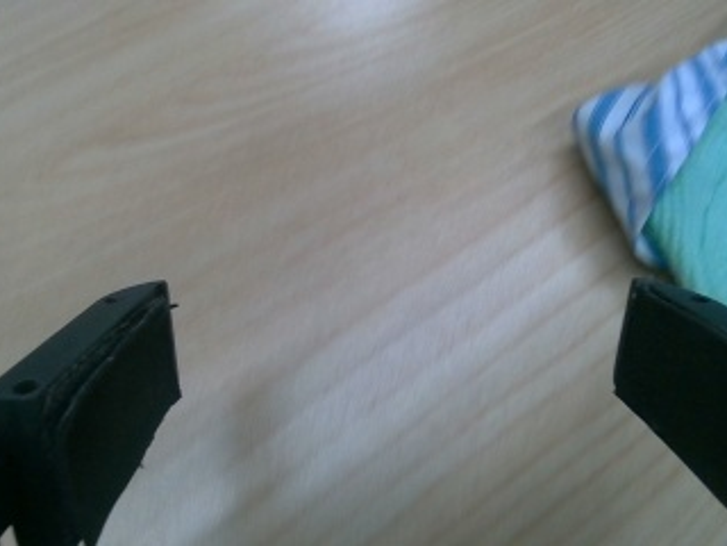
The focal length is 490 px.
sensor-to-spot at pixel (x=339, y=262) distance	14 cm
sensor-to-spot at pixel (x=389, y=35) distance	18 cm
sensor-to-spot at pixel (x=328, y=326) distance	14 cm
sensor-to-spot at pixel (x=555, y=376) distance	13 cm
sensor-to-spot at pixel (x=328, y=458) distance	12 cm
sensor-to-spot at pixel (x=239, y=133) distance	17 cm
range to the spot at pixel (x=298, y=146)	16 cm
